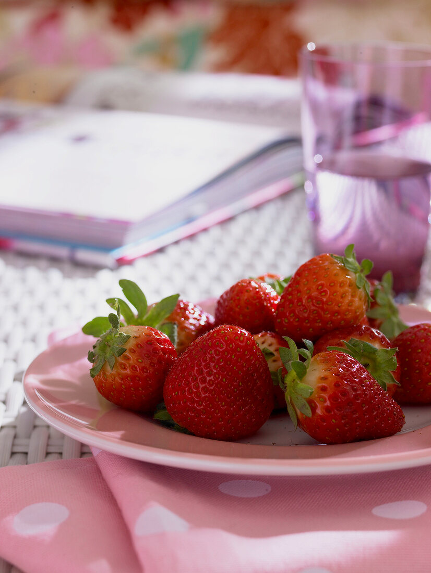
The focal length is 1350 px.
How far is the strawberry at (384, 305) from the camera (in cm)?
49.8
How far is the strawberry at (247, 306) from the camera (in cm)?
48.5
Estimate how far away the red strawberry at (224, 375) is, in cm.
44.3
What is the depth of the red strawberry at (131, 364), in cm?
45.5
